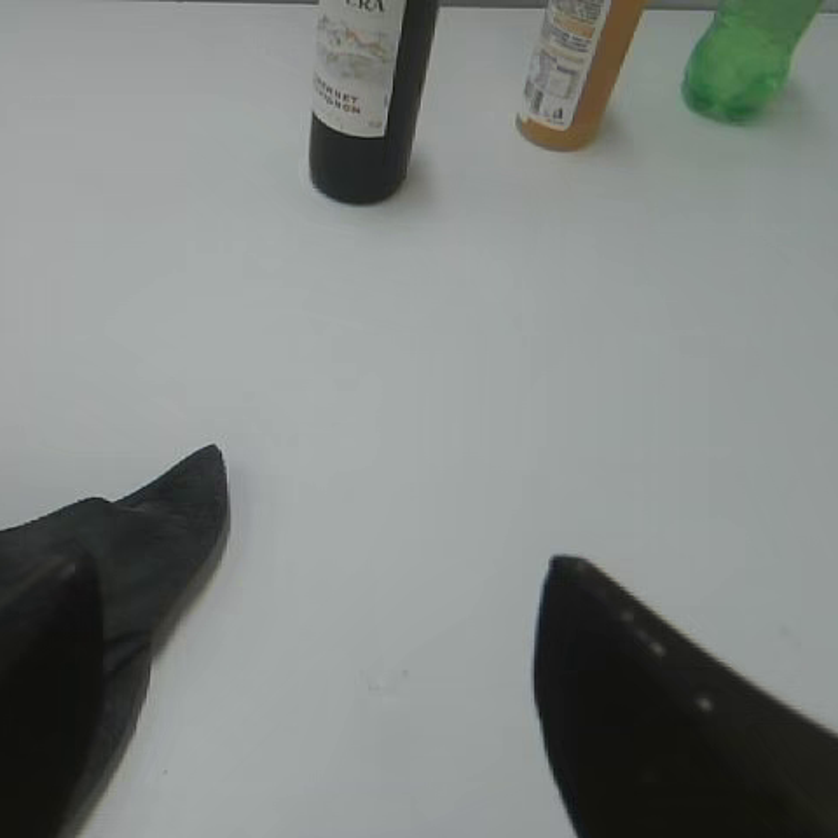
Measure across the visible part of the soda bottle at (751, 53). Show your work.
Actual size ≈ 5.5 cm
Opposite edges: (707, 33), (788, 70)
Size in the image = √((788 − 707)² + (70 − 33)²) = 89 px
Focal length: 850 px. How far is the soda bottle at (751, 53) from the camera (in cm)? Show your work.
Depth = focal length × actual size ÷ size in the image = 850 × 5.5 ÷ 89 = 52.5 cm
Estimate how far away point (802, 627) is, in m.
0.336
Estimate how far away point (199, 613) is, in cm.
31.2
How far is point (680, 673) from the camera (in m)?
0.086
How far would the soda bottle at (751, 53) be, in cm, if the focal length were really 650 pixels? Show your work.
Depth = focal length × actual size ÷ size in the image = 650 × 5.5 ÷ 89 = 40.2 cm
